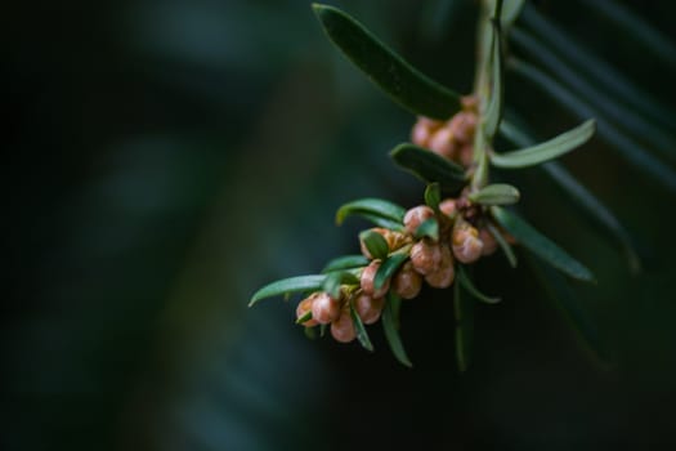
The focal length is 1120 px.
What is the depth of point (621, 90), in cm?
13.4
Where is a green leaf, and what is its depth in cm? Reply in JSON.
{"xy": [581, 197], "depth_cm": 12.3}
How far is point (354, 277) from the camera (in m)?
0.101
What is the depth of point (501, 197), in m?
0.102
